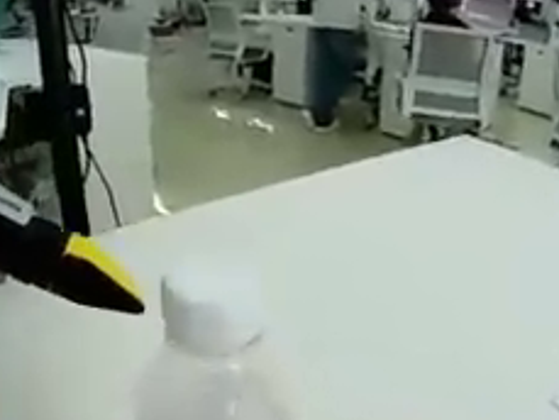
<question>Find the depth of the bottle. In meters, please.</question>
<answer>0.159 meters.</answer>
<question>I need the width of the white cap at (213, 308). In meters, please.</question>
<answer>0.030 meters.</answer>
<question>Range to the white cap at (213, 308) (meters)?</question>
<answer>0.145 meters.</answer>
<question>How far from the white cap at (213, 308) is the bottle at (213, 418) (meters)?</question>
<answer>0.040 meters.</answer>
